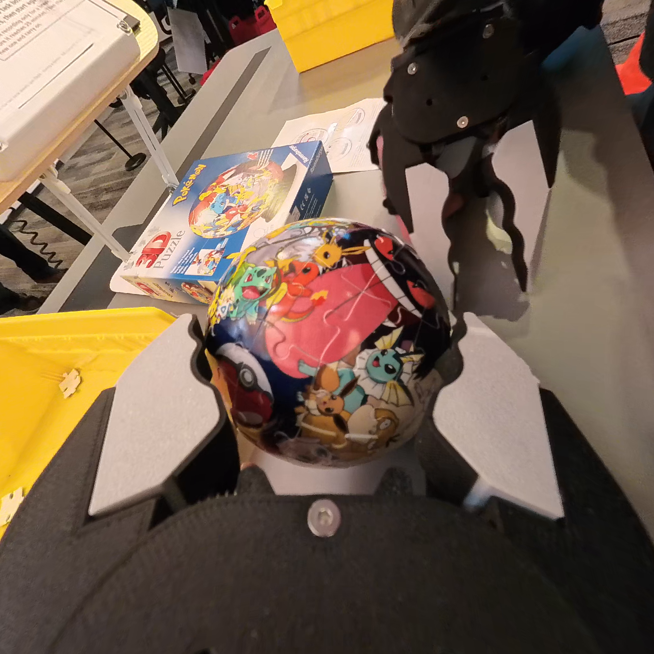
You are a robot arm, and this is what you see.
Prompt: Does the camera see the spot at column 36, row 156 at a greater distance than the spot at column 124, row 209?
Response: nope

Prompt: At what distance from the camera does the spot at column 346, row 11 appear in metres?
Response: 0.439 m

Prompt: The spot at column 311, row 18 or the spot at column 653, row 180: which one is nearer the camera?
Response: the spot at column 653, row 180

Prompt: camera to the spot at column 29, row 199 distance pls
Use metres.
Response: 1.435 m

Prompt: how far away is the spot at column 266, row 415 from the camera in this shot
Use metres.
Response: 0.106 m

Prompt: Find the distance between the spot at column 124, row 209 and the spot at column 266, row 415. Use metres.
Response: 0.611 m

